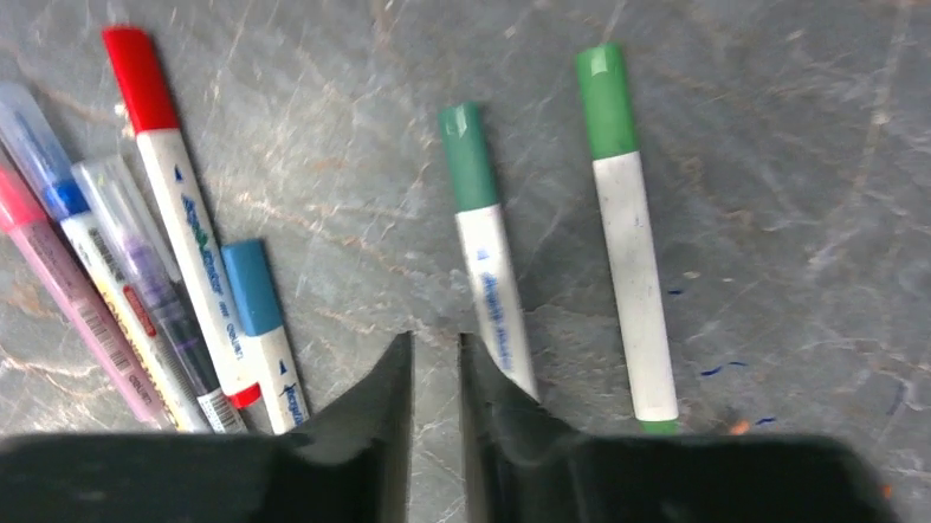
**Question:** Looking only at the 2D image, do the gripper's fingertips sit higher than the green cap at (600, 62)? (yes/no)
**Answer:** No

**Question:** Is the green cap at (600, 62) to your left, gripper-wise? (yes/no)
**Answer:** No

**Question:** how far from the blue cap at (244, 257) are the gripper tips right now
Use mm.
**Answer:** 67 mm

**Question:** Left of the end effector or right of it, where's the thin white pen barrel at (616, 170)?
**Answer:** Right

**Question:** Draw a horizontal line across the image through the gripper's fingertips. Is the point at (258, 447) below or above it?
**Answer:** Below

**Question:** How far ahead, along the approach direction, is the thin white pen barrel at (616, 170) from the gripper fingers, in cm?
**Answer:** 4.2 cm

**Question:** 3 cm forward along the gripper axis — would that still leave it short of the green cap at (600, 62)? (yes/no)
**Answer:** Yes

